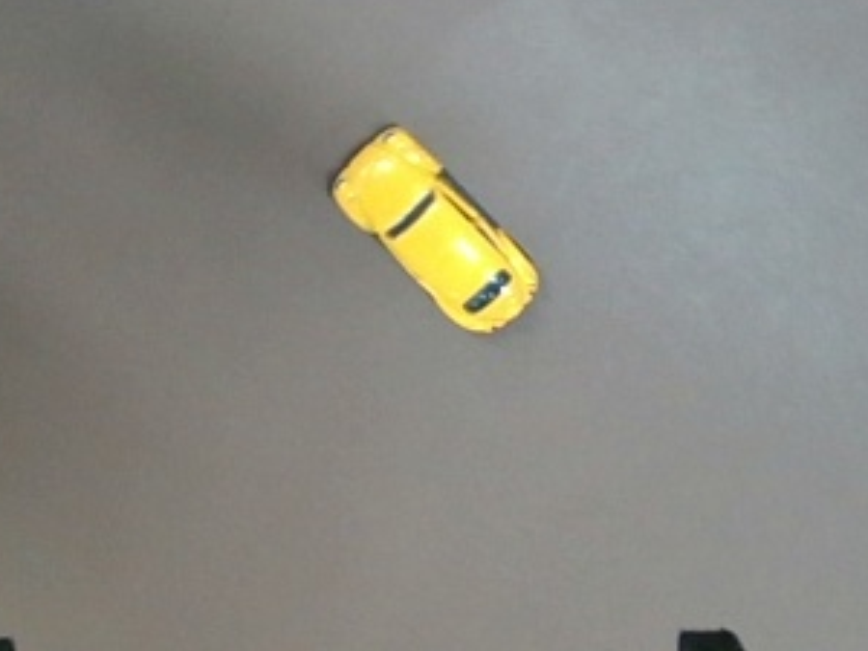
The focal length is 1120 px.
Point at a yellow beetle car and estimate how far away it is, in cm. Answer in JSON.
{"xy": [397, 192], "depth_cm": 50.3}
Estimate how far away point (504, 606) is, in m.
0.56
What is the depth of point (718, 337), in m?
0.54
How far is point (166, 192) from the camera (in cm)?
54.3
